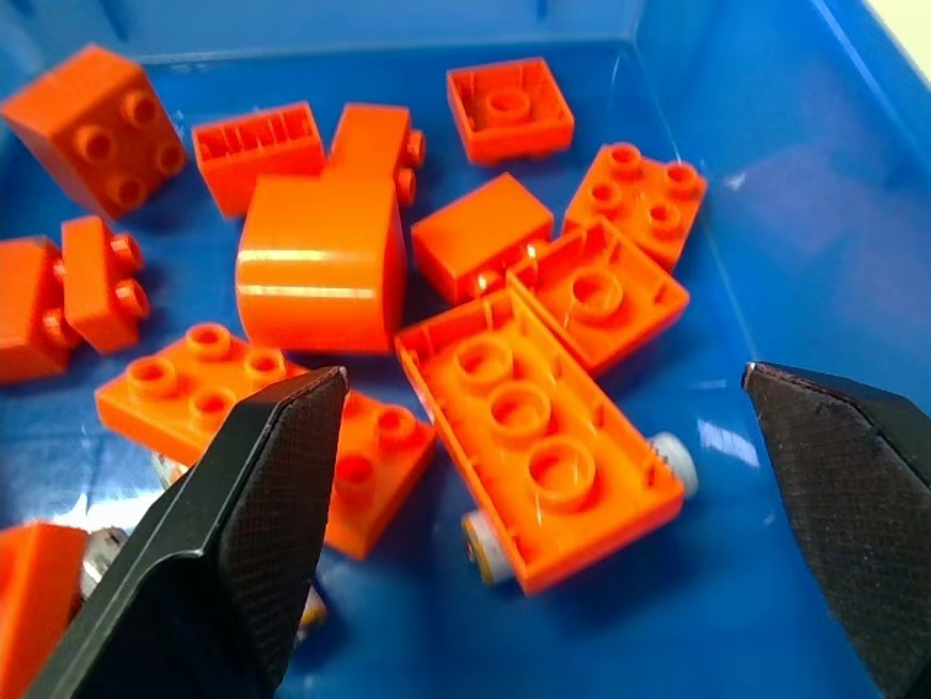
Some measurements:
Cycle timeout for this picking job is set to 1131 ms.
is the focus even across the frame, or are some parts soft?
uneven, some parts are soft
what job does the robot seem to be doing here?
picking toy bricks from a blue bin
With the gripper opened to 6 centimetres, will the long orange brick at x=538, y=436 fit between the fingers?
yes
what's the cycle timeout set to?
1131 ms
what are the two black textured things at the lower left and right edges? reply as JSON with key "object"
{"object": "gripper fingers"}
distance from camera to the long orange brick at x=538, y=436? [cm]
11.1 centimetres
